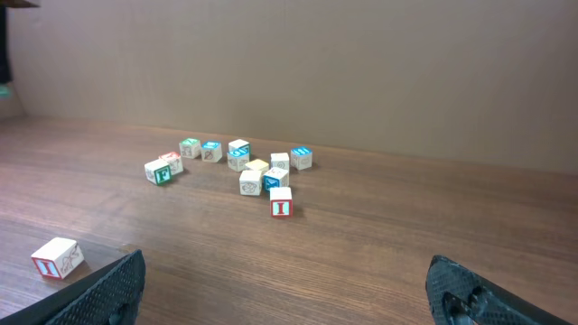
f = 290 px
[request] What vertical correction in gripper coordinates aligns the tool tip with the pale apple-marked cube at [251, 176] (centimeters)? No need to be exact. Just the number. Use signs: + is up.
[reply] -14
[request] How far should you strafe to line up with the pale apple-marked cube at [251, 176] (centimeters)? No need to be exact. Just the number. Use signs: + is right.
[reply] -6
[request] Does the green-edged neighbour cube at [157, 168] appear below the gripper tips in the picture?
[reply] no
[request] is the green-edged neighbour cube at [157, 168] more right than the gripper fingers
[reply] no
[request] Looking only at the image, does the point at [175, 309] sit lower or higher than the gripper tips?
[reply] lower
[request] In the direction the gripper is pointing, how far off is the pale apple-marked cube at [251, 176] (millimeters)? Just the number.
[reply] 334
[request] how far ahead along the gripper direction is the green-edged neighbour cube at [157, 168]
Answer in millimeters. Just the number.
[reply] 366
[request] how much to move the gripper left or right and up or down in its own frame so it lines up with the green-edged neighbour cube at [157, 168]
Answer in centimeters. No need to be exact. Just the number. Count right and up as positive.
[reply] [-22, -14]
